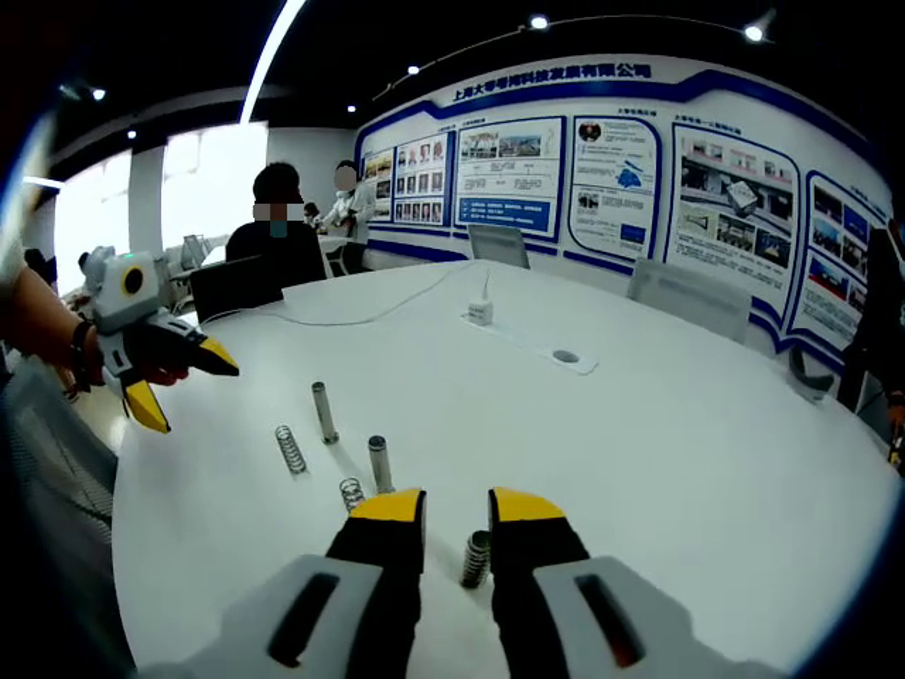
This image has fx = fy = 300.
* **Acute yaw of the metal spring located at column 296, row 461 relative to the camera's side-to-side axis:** 47 degrees
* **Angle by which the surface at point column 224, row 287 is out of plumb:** 9 degrees
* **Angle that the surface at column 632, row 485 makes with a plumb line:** 90 degrees
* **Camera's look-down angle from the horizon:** 24 degrees
